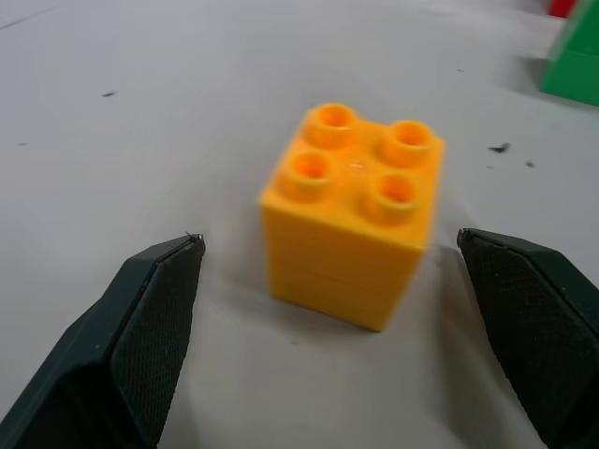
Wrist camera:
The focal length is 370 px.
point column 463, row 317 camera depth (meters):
0.094
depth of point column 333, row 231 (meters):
0.070
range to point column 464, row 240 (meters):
0.101
